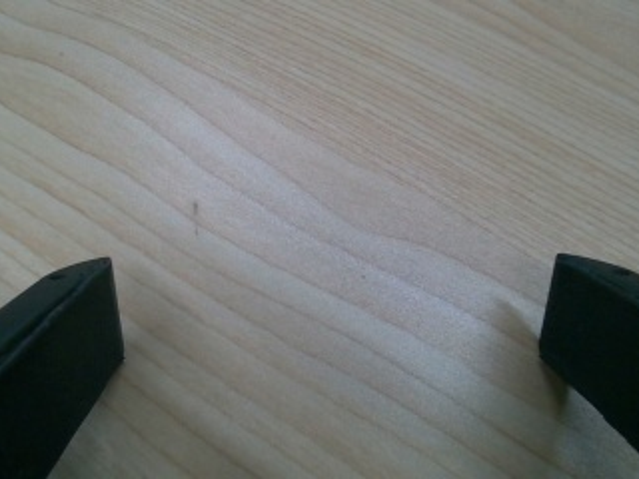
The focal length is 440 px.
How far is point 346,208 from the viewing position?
130 millimetres

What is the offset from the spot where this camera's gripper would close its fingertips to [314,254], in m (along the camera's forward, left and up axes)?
(0.013, 0.003, 0.002)

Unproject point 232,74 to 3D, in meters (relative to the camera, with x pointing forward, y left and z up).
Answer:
(0.140, 0.028, 0.054)

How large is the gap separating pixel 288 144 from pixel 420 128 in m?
0.041

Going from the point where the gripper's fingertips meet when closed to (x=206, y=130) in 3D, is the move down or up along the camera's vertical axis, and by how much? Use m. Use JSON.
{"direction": "up", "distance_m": 0.041}

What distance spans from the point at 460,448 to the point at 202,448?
0.066 m

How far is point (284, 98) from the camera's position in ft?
0.453

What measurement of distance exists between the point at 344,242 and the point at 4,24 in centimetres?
13.7

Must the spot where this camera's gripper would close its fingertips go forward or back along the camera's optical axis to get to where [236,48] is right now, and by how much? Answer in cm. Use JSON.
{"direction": "forward", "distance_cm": 2.9}

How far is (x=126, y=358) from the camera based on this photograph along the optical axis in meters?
0.111

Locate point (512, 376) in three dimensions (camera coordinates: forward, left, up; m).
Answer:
(0.118, -0.051, -0.036)

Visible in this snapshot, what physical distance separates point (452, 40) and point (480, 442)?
12.3 centimetres

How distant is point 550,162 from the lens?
0.446 ft

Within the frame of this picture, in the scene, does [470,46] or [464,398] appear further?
[470,46]

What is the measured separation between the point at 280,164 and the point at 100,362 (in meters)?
0.076

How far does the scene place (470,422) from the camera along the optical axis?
0.375 ft

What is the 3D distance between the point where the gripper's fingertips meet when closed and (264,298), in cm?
2.2

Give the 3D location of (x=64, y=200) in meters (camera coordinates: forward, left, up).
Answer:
(0.126, 0.077, 0.012)

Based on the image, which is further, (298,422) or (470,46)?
(470,46)

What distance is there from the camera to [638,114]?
0.142 meters

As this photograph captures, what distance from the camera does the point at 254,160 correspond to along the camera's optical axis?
0.133 metres

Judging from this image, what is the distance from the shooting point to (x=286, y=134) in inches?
5.33

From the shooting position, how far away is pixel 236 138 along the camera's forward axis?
134 millimetres

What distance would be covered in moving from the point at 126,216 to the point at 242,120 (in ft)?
0.152
